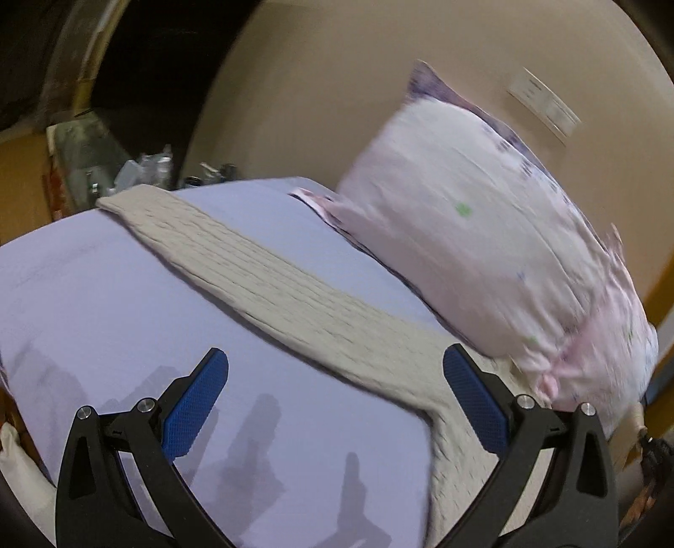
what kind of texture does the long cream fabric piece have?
a ribbed, knitted texture
Depth-wise, the sleeve seen at (295, 291) or the surface at (329, 350): which comes first?
the surface at (329, 350)
How far is the surface at (506, 112) from where the picture was taken? Report lengths in millimetres. No need to be exact.
~380 mm
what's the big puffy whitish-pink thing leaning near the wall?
a pillow
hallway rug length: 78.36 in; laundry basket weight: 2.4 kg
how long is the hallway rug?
the hallway rug is 78.36 in long.
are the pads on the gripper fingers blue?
yes, they're blue
Which is at a greater distance from the camera, the surface at (257, 328) or the surface at (200, 142)?
the surface at (200, 142)
Range to the floral pillow seen at (476, 236)? Report lengths in millimetres. No need to be exact.
~344 mm
